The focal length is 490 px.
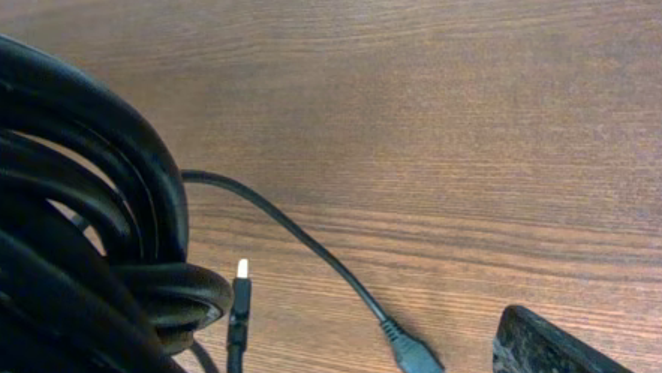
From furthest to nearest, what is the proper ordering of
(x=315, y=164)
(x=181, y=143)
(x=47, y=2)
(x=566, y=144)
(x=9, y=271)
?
(x=47, y=2) > (x=181, y=143) > (x=315, y=164) > (x=566, y=144) > (x=9, y=271)

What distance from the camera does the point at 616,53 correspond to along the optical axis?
1.066 feet

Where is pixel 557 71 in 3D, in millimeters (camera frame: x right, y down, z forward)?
(152, -78, 334)

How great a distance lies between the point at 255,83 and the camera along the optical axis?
0.414 metres

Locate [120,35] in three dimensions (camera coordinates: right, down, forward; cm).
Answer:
(-22.4, -16.1, 49.4)

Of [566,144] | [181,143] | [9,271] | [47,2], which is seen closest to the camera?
[9,271]

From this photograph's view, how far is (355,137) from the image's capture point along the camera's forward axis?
14.44 inches

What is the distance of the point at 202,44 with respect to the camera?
1.477 ft

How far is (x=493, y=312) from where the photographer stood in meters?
0.301

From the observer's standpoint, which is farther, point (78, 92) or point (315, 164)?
point (315, 164)

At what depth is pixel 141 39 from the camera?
0.481 meters

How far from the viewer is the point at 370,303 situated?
0.323m

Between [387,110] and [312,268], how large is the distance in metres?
0.129

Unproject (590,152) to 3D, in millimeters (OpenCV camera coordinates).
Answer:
(161, -22, 311)

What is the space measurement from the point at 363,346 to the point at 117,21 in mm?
420

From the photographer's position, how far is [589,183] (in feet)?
1.005

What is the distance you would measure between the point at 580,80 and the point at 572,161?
0.058m

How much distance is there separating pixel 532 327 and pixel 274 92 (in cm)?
34.5

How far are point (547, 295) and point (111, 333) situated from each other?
28.0 cm

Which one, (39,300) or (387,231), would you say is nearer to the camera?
(39,300)

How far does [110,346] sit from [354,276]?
0.906 feet

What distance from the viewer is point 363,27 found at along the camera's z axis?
0.396m
